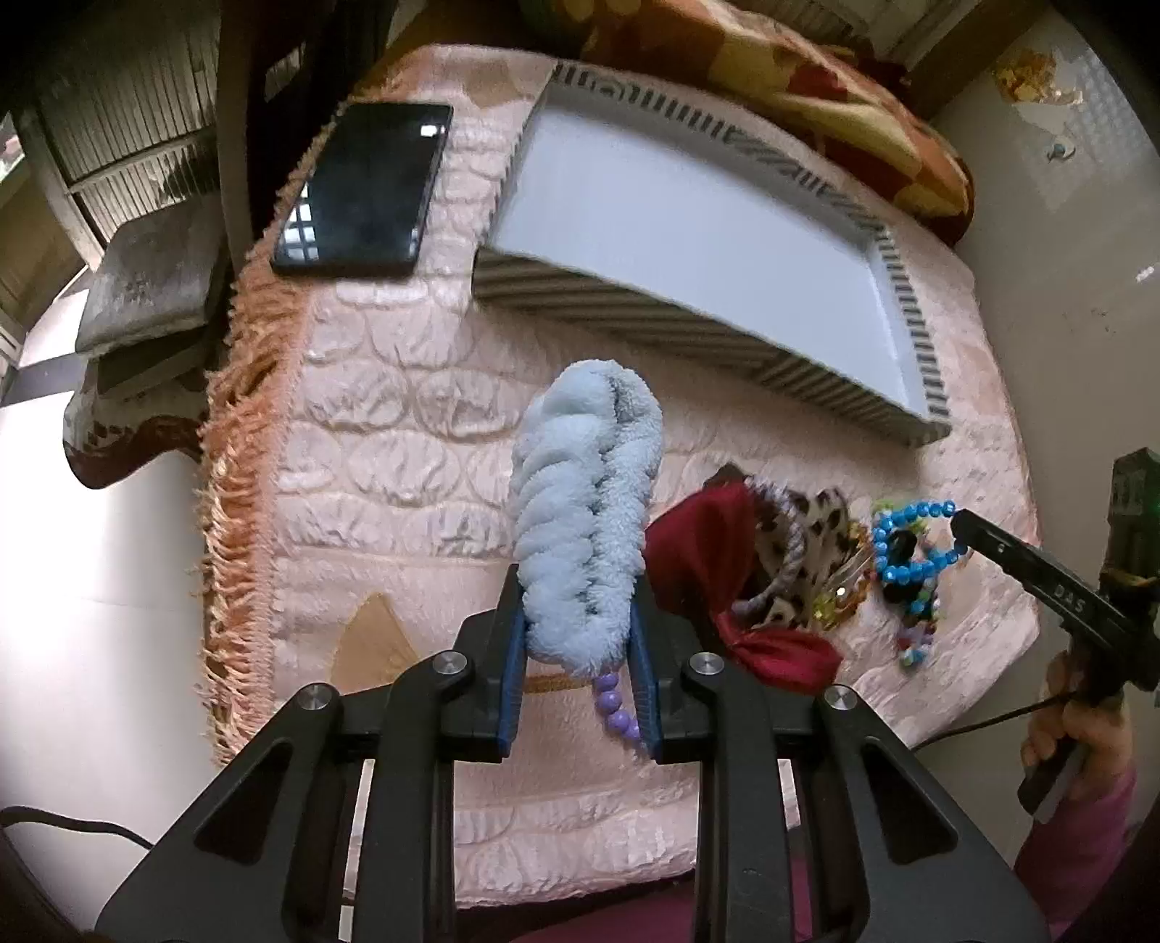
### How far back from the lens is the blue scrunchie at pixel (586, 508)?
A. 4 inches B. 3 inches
A. 4 inches

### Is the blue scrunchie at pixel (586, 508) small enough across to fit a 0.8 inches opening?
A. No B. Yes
A. No

